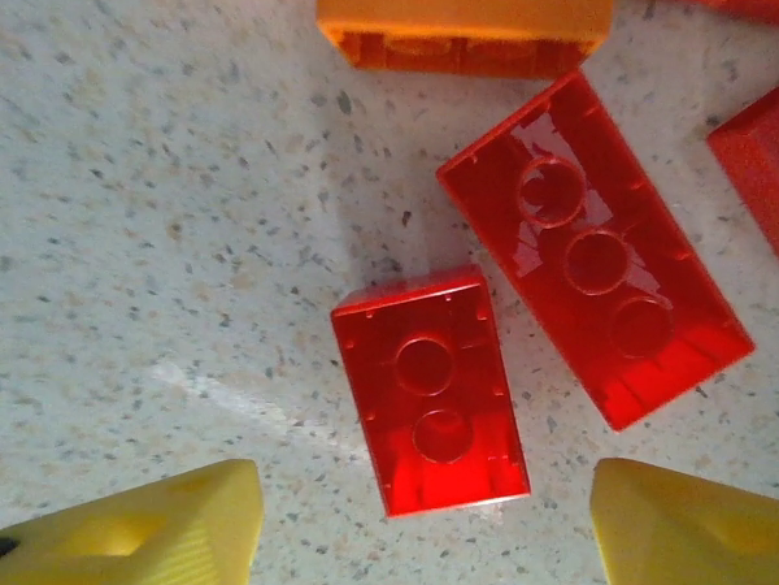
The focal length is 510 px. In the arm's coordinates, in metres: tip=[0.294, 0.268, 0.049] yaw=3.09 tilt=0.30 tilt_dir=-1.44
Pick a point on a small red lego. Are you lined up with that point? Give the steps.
Small red lego: pixel (431, 391)
Where the gripper would land: (428, 447)
Error right in the picture ≈ 0.000 m
Error up in the picture ≈ 0.013 m
Picture right, in the arm's axes = (cos(yaw), sin(yaw)) = (cos(3.09), sin(3.09)) = (-0.999, 0.052)
Picture up, in the arm's axes = (-sin(yaw), cos(yaw)) = (-0.052, -0.999)
Move = error right × picture right + error up × picture up = 0.000 × (-0.999, 0.052) + 0.013 × (-0.052, -0.999) = (-0.001, -0.013) m
Goal = tip + move = (0.294, 0.268) + (-0.001, -0.013) = (0.293, 0.255) m
Length of the move = √((-0.001)² + (-0.013)²) = 0.013 m
Lined up (within 0.02 m)? 0.013 < 0.02, so yes
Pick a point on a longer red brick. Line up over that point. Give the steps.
Longer red brick: pixel (595, 248)
Where the gripper would land: (428, 447)
Error right in the picture ≈ 0.032 m
Error up in the picture ≈ 0.042 m
Picture right, in the arm's axes = (cos(yaw), sin(yaw)) = (cos(3.09), sin(3.09)) = (-0.999, 0.052)
Picture up, in the arm's axes = (-sin(yaw), cos(yaw)) = (-0.052, -0.999)
Move = error right × picture right + error up × picture up = 0.032 × (-0.999, 0.052) + 0.042 × (-0.052, -0.999) = (-0.034, -0.040) m
Goal = tip + move = (0.294, 0.268) + (-0.034, -0.040) = (0.260, 0.228) m
Length of the move = √((-0.034)² + (-0.040)²) = 0.052 m
Lined up before moving (within 0.02 m)? 0.052 ≥ 0.02, so no
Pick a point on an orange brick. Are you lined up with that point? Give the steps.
Orange brick: pixel (465, 24)
Where the gripper would land: (428, 447)
Error right in the picture ≈ 0.007 m
Error up in the picture ≈ 0.079 m
Picture right, in the arm's axes = (cos(yaw), sin(yaw)) = (cos(3.09), sin(3.09)) = (-0.999, 0.052)
Picture up, in the arm's axes = (-sin(yaw), cos(yaw)) = (-0.052, -0.999)
Move = error right × picture right + error up × picture up = 0.007 × (-0.999, 0.052) + 0.079 × (-0.052, -0.999) = (-0.011, -0.079) m
Goal = tip + move = (0.294, 0.268) + (-0.011, -0.079) = (0.283, 0.189) m
Length of the move = √((-0.011)² + (-0.079)²) = 0.080 m
Lined up (within 0.02 m)? 0.080 ≥ 0.02, so no
